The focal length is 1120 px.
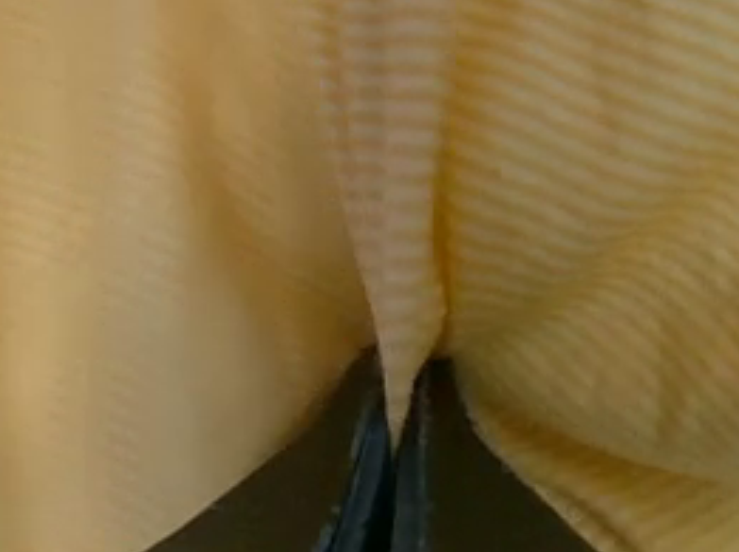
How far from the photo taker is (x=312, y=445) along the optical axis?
0.350 feet

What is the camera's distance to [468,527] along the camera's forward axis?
0.086 m

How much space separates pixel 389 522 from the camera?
0.092 metres

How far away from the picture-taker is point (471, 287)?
0.136m

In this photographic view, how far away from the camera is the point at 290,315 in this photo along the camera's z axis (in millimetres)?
152

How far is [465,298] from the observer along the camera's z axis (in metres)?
0.136

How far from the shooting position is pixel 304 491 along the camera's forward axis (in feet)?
0.312

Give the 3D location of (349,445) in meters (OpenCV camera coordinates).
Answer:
(-0.002, 0.016, 0.106)

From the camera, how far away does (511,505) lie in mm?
91

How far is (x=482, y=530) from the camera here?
85 mm
